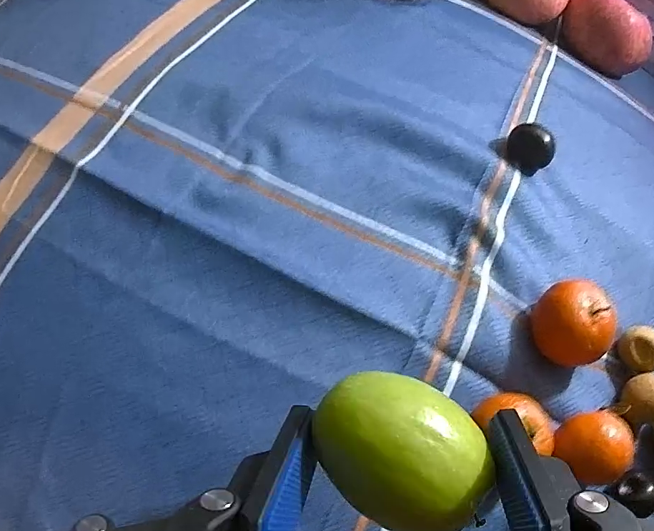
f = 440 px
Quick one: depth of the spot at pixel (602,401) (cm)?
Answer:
17.5 cm.
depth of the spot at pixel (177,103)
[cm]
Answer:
21.4 cm.
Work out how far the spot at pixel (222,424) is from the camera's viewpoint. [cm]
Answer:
15.7 cm.
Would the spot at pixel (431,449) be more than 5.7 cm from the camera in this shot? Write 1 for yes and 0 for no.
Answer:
1
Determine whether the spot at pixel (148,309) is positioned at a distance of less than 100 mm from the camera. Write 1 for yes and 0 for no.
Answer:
0
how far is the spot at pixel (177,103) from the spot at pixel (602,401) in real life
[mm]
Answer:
266 mm.
